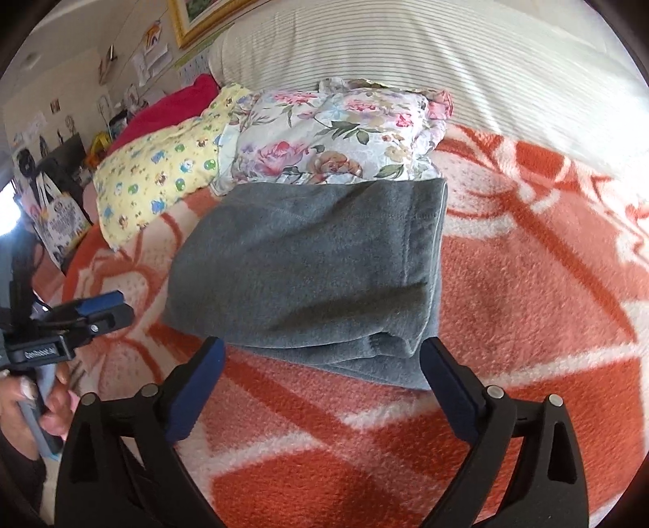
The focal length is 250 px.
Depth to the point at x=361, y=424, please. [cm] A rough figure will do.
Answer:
approx. 18 cm
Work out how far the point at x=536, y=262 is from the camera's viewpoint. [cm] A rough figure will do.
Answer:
approx. 22 cm
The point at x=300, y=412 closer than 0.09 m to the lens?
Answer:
no
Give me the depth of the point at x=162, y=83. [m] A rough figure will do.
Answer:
approx. 1.00 m
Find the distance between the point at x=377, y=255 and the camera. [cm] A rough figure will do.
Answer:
approx. 22 cm
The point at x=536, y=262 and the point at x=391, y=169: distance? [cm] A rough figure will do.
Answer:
approx. 25 cm
